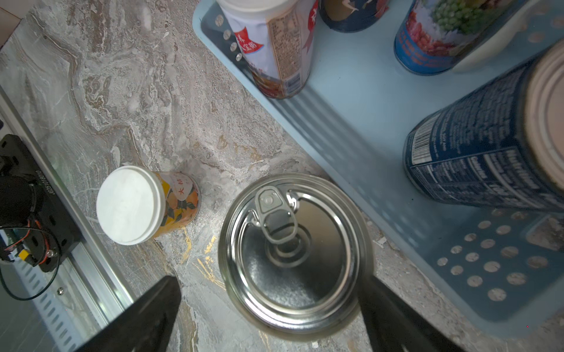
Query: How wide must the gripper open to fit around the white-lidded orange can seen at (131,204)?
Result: 0.064 meters
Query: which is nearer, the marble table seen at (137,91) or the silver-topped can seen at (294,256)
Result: the silver-topped can
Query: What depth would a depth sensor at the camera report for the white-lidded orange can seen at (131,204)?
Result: 0.173 meters
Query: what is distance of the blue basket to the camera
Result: 0.213 meters
